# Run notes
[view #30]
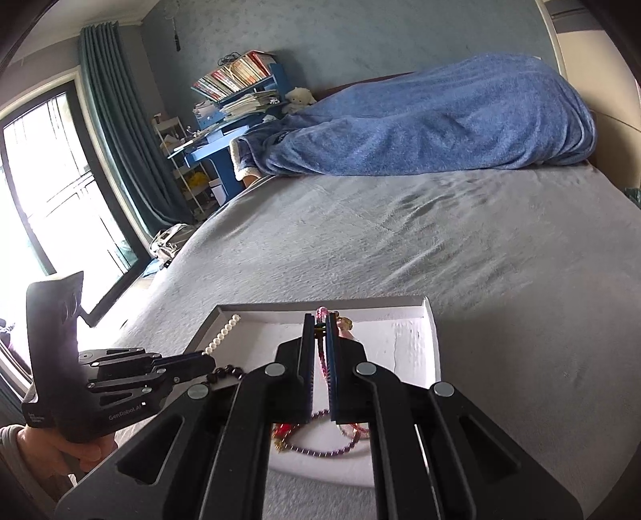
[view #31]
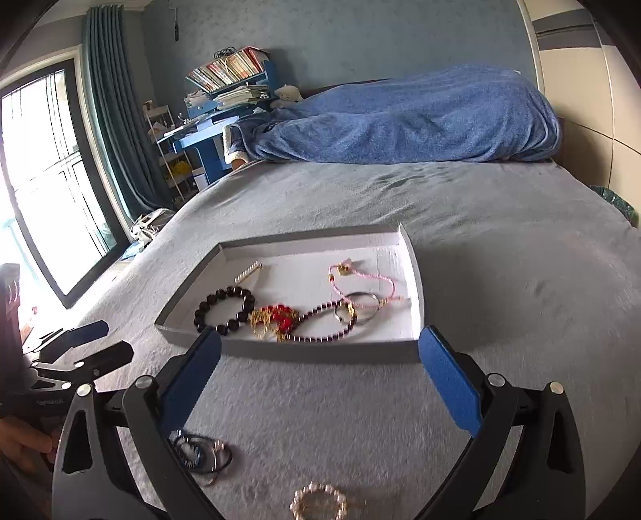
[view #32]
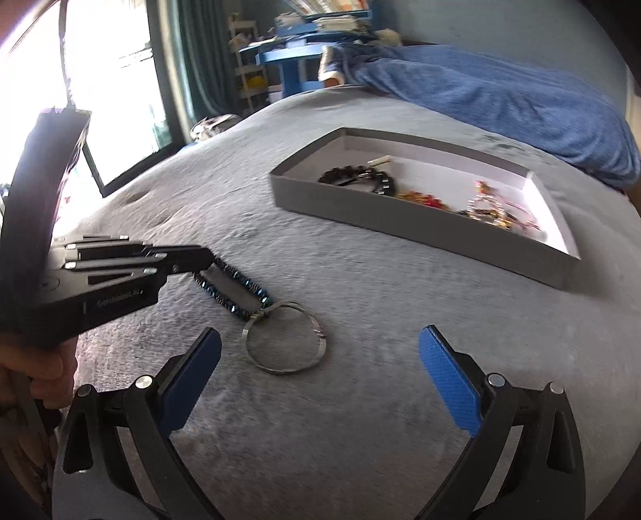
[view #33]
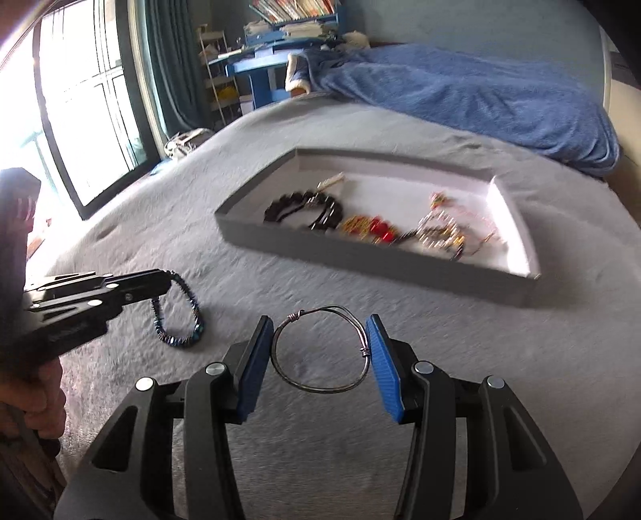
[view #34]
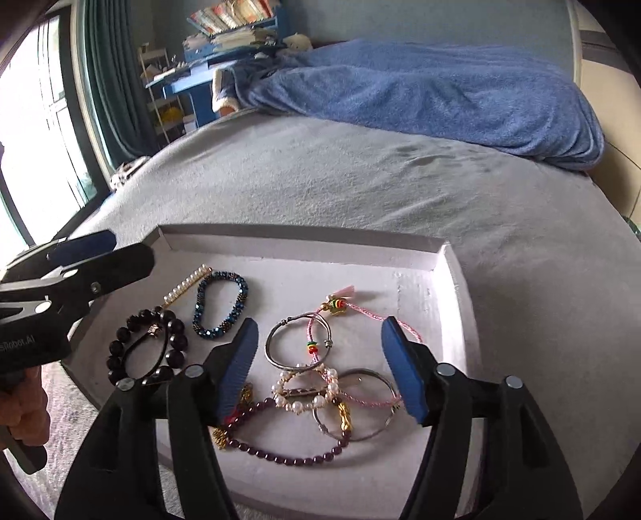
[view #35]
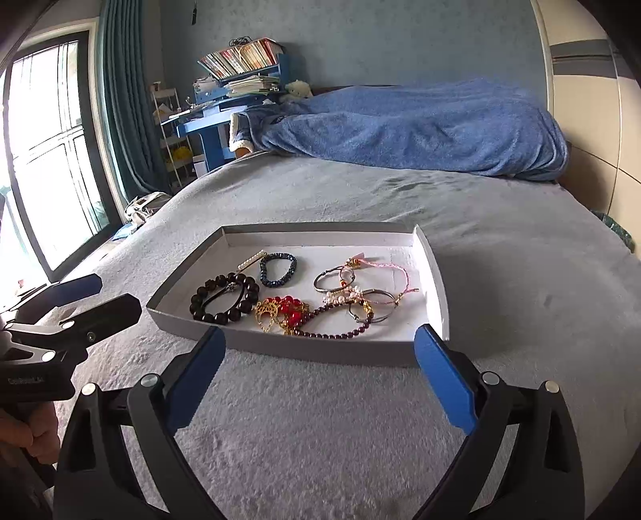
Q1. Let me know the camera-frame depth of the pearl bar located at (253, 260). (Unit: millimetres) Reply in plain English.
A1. About 319 mm.

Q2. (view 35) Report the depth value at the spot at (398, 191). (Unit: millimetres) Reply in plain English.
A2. The spot at (398, 191) sits about 509 mm away.

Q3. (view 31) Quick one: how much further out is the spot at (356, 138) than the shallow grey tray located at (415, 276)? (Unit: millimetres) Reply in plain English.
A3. Just about 576 mm.

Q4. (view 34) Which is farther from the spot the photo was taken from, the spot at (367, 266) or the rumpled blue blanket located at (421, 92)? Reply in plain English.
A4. The rumpled blue blanket located at (421, 92) is more distant.

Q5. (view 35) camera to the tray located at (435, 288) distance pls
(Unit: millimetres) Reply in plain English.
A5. Close to 214 mm.

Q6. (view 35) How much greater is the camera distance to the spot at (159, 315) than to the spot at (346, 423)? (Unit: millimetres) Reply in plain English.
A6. The spot at (159, 315) is 61 mm farther back.

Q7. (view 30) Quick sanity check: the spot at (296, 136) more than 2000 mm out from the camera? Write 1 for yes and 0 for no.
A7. 0

